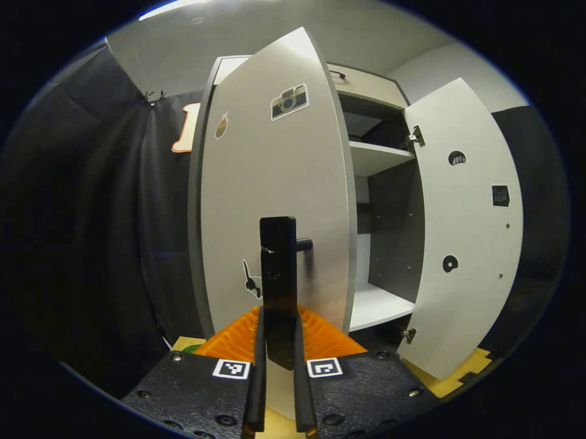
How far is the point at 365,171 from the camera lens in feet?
1.938

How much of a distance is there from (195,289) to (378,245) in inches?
22.66

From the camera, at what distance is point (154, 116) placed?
2.209ft

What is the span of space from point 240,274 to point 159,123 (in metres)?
0.966

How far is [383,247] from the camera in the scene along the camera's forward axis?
0.596m

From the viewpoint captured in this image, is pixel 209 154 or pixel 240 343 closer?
pixel 240 343

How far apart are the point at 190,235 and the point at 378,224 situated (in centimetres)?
57.3

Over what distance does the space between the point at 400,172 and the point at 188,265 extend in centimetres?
83.9

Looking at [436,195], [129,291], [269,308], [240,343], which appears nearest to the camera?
[240,343]

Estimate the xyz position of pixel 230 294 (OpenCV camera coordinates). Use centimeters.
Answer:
(-8.1, 11.3, 23.1)

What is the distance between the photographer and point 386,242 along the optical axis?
1.897 ft

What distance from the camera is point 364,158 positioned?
467 mm

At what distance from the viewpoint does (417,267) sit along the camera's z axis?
416 mm

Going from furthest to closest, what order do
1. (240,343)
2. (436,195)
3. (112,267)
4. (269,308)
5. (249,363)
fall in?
1. (112,267)
2. (436,195)
3. (269,308)
4. (240,343)
5. (249,363)

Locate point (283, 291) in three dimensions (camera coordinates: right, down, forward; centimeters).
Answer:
(-0.5, 5.0, 11.3)

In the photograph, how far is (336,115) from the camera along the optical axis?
134 millimetres

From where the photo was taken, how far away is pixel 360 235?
2.204 feet

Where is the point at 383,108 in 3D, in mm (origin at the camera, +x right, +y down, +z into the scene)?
(253, -342, 413)

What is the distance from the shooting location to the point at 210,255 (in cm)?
26.5

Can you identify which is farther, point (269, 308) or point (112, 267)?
point (112, 267)

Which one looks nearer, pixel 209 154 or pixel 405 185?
pixel 209 154

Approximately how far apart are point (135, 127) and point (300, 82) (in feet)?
2.840

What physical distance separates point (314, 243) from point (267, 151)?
11.5 centimetres
